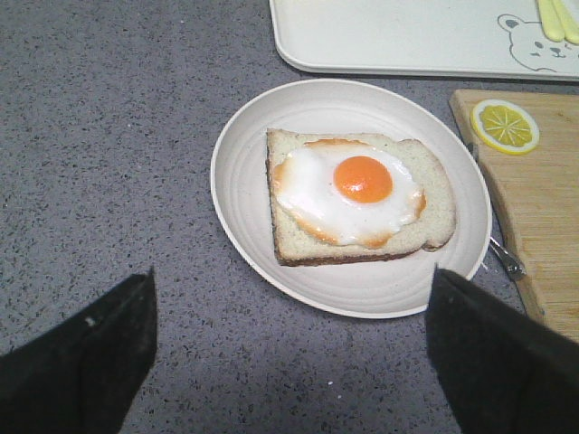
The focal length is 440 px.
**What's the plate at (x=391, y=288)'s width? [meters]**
0.195

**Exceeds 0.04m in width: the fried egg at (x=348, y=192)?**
yes

